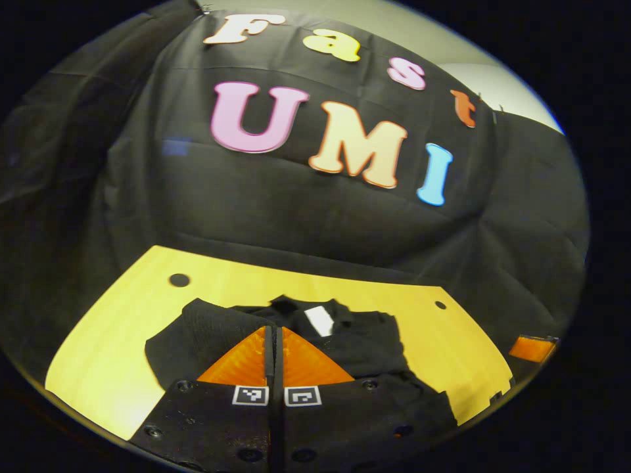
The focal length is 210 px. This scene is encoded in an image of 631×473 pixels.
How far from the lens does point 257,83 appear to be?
465 mm

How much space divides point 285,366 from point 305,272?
641 millimetres

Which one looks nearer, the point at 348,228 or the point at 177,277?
the point at 177,277

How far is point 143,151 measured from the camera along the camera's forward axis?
1.500ft

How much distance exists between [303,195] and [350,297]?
361 millimetres

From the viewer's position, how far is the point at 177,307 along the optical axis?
28.6cm

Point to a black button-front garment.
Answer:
[355, 349]

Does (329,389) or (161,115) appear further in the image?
(161,115)

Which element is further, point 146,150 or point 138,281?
point 146,150

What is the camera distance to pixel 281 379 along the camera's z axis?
0.074 meters

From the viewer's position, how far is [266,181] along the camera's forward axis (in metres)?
0.591

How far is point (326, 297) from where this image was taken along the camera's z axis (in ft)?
1.566

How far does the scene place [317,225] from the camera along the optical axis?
67.2 cm

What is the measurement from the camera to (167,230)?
0.571 metres

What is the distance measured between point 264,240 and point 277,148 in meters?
0.330

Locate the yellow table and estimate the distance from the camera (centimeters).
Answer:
(119, 342), 15.8 centimeters

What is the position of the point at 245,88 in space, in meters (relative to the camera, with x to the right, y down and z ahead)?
(-0.188, -0.534, 0.468)

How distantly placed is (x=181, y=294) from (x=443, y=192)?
941 mm

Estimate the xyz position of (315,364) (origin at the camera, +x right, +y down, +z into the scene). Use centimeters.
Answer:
(0.3, 7.5, 9.0)
